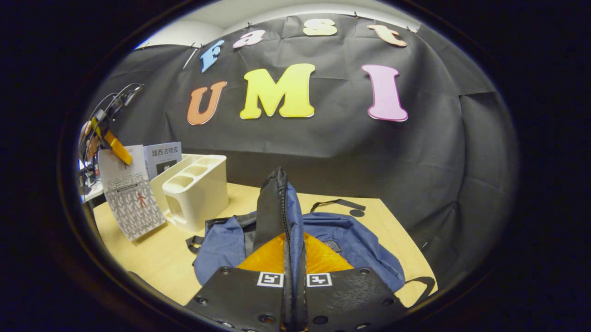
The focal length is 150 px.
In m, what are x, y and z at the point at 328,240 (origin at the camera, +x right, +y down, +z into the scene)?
(0.075, 0.147, 0.295)

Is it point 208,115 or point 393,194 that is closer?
point 393,194

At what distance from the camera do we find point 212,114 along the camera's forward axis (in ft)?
2.32

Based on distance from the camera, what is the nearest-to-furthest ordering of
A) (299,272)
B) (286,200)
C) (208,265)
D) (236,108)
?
(299,272) < (286,200) < (208,265) < (236,108)

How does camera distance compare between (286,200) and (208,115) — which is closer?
(286,200)

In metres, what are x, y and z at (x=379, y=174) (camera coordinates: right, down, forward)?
(0.359, -0.030, 0.568)

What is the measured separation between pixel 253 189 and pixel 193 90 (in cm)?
90.0

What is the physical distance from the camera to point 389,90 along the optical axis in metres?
0.44

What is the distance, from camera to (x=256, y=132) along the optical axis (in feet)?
2.17

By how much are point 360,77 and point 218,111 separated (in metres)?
0.75

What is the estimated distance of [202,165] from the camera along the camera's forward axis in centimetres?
43.2

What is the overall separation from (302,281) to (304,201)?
53.2 centimetres

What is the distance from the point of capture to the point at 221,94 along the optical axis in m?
0.67

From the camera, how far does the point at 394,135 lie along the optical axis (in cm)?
49.9

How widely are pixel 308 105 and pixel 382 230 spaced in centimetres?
60.6

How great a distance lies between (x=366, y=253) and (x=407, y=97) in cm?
68.8

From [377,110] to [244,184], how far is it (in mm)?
727

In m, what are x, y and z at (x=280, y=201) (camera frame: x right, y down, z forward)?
(-0.013, 0.024, 0.150)

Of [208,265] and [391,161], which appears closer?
[208,265]

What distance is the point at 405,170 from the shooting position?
524 millimetres

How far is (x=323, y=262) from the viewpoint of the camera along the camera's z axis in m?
0.09

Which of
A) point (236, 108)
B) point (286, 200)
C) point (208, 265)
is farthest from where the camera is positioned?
point (236, 108)

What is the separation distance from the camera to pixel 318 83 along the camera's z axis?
536mm
